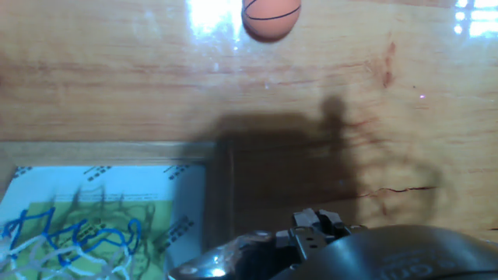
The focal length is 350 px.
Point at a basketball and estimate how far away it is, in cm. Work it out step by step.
Position in the image: (270, 15)
Endpoints: (243, 19), (297, 19)
Size in the image = 297 - 243 = 54 px
Physical size ≈ 5.3 cm
Depth = focal length × physical size / size in the image = 350 × 5.3 / 54 = 34.4 cm
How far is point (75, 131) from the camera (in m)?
0.401
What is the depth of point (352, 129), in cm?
42.2
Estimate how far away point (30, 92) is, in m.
0.388
